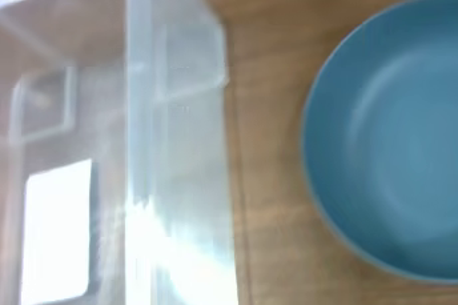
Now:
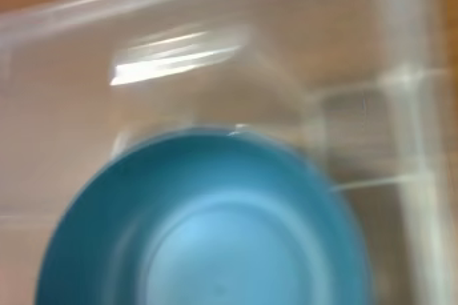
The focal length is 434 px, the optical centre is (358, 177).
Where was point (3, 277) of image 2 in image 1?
out of view
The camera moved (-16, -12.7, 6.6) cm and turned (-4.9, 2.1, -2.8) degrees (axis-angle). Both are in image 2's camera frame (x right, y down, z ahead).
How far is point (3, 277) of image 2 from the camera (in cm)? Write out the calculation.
In image 1: out of view, so can't triangulate
Estimated depth ≈ 36.0 cm
